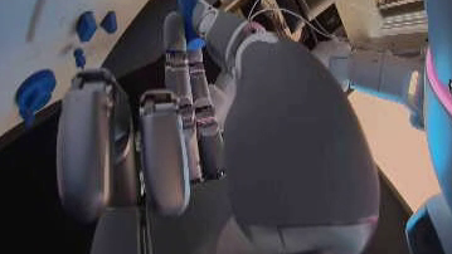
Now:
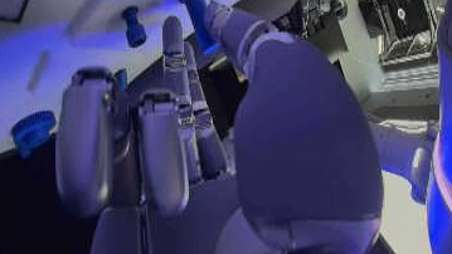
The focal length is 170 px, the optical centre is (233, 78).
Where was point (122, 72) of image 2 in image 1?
[112, 14]
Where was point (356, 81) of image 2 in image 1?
[354, 26]
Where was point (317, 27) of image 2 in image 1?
out of view
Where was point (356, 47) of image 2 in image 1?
out of view
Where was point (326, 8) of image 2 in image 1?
out of view
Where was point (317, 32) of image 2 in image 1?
out of view
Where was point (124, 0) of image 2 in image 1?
out of view
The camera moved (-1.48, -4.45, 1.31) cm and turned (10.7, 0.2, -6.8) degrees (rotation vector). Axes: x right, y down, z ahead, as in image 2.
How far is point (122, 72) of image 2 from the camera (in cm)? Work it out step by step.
Match in image 1: (112, 14)
Lens distortion: too large to triangulate
Estimated depth ≈ 17.1 cm
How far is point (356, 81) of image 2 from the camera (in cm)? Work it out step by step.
Match in image 1: (354, 26)
Lens distortion: too large to triangulate
Estimated depth ≈ 258.3 cm
